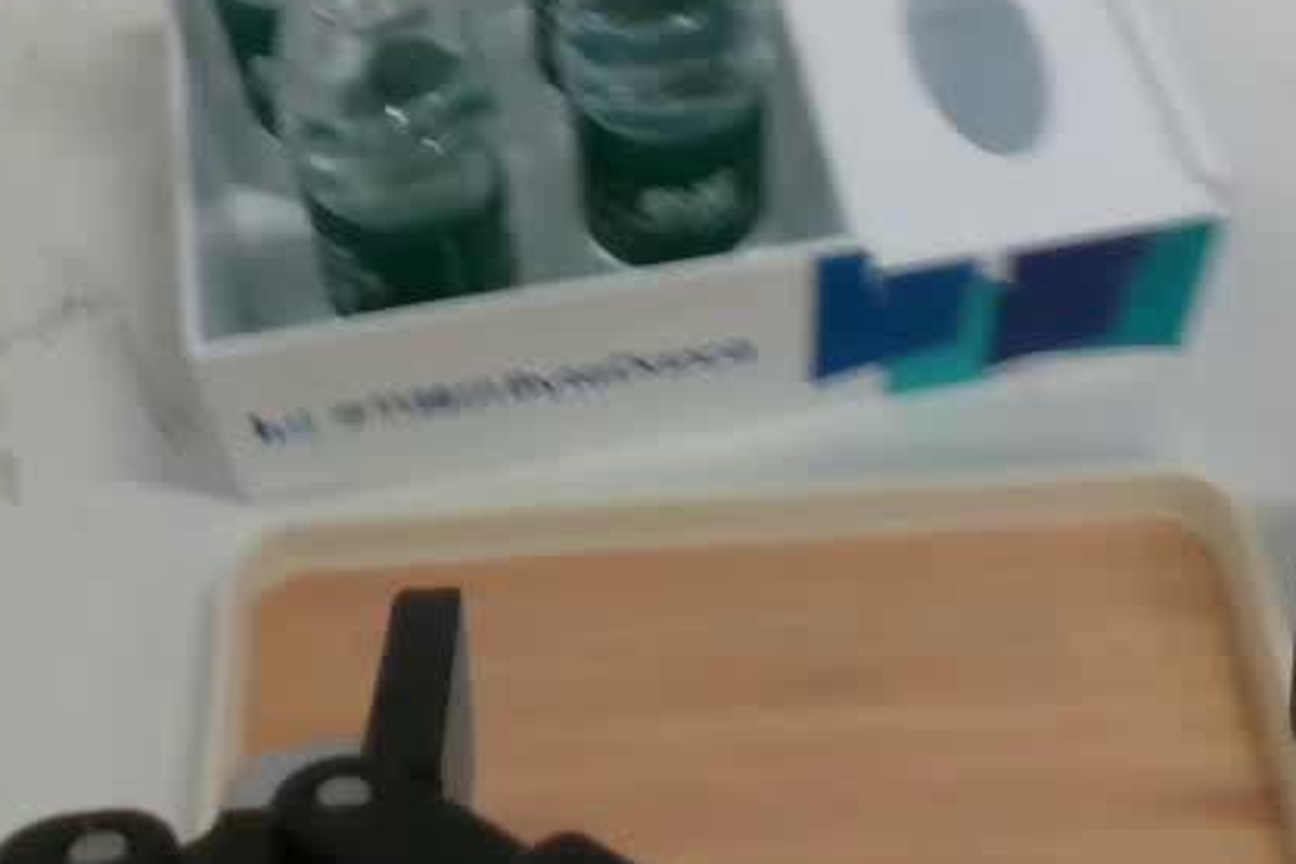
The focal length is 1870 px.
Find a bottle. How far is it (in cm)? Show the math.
Pixel: (390, 110)
Edges: (280, 95), (477, 62)
Size in pixels = sqrt((477 - 280)**2 + (95 - 62)**2) = 200 px
True size ~ 5.2 cm
Distance = focal length * true size / size in pixels = 1870 * 5.2 / 200 = 48.6 cm
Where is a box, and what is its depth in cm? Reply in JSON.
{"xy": [989, 166], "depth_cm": 54.8}
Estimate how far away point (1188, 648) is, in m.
0.531
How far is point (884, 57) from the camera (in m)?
0.571
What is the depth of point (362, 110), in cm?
48.5
